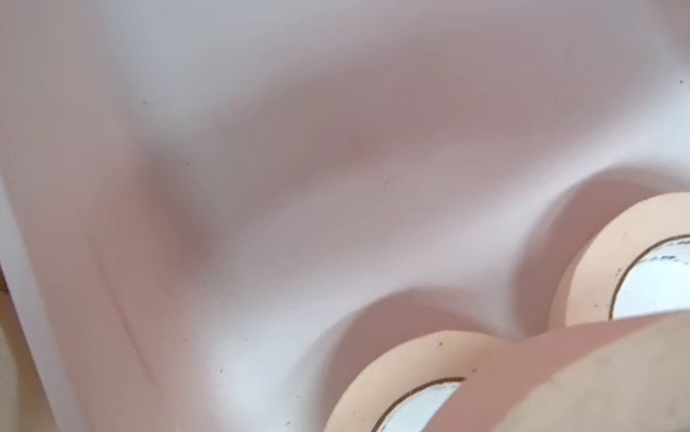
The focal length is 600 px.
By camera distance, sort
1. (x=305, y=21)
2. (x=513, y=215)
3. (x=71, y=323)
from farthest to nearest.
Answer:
(x=305, y=21), (x=513, y=215), (x=71, y=323)

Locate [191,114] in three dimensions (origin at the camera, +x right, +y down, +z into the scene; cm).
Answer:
(-7.4, -4.6, 31.9)

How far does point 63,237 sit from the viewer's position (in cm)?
23.3

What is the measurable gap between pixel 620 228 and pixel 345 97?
0.148 metres

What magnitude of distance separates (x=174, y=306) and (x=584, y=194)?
0.201m

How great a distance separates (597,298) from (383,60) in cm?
15.7

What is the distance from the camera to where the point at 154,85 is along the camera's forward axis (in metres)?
0.325

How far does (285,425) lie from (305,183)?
0.354 ft

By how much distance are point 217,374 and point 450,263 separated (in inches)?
4.64

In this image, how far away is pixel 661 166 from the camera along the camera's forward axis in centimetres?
28.4

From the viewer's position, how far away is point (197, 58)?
0.327 metres

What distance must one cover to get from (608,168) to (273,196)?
16.6 centimetres

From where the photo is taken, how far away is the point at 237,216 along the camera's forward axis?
301 mm

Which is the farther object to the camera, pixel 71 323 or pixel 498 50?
pixel 498 50

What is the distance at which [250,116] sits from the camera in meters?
0.315

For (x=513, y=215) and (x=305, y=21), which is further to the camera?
(x=305, y=21)

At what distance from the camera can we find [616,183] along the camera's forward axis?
0.935ft

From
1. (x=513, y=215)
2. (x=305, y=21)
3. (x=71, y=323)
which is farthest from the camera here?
(x=305, y=21)

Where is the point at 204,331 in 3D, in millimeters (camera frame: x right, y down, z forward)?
(-63, 51, 286)

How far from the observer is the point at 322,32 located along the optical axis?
324 mm

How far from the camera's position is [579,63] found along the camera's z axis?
11.97 inches

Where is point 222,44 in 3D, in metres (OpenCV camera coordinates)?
(-0.059, -0.081, 0.328)
